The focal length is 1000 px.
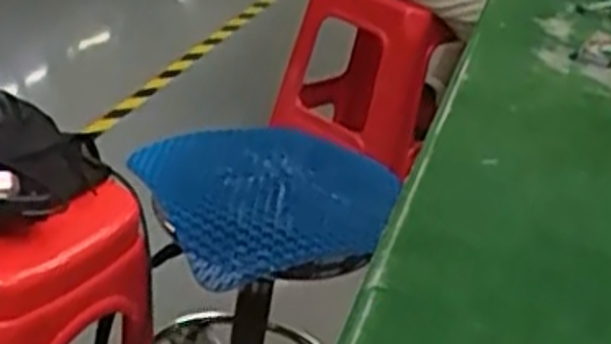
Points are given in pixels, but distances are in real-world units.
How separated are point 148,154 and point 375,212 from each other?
317 mm

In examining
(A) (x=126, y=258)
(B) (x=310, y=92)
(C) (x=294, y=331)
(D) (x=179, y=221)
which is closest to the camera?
(A) (x=126, y=258)

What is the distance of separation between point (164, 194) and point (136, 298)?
0.17 m

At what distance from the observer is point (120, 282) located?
110.7 cm

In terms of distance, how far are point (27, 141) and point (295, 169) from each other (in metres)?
0.36

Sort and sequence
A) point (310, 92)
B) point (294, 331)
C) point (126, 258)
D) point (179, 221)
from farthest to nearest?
1. point (310, 92)
2. point (294, 331)
3. point (179, 221)
4. point (126, 258)

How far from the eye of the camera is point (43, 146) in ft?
3.65

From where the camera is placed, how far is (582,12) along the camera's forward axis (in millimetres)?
1231

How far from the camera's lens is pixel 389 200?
125.9cm

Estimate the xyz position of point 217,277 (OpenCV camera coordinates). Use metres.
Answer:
(-0.106, 0.127, 1.194)

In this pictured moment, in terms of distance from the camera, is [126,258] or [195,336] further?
[195,336]

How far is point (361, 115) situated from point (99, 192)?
1258 millimetres

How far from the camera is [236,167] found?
4.363ft

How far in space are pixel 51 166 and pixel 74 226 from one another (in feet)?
0.28

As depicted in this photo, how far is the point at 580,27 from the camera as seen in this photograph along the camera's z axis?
126.5 centimetres

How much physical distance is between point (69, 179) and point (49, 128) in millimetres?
74

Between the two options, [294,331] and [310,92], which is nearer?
[294,331]

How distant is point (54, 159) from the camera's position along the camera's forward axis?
1.10m

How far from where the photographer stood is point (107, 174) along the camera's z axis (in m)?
1.12

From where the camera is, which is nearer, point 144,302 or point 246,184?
point 144,302

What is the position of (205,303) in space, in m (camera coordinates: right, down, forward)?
(-0.139, 0.183, 1.381)

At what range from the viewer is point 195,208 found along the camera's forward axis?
125.8 centimetres

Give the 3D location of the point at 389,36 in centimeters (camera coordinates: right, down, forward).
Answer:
(17.7, -28.7, 212.5)
